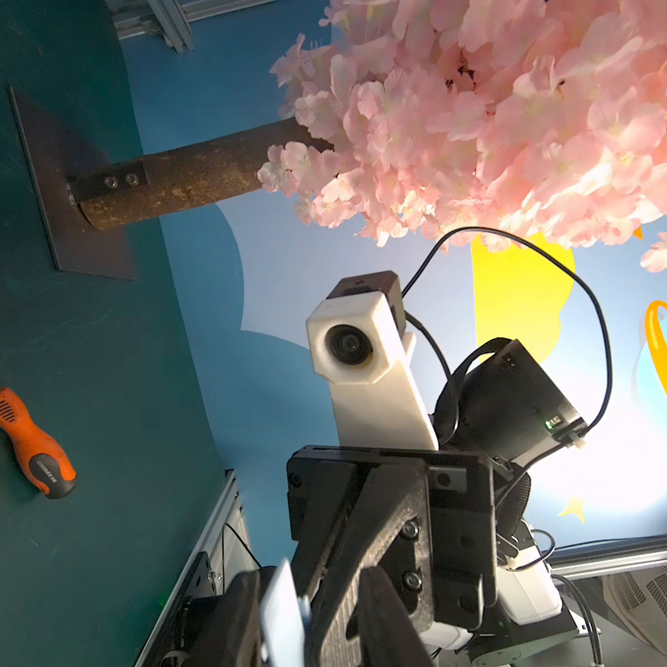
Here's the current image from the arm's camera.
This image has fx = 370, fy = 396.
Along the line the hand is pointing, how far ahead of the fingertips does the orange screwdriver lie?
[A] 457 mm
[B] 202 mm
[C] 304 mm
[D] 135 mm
D
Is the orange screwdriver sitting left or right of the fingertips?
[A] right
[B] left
B
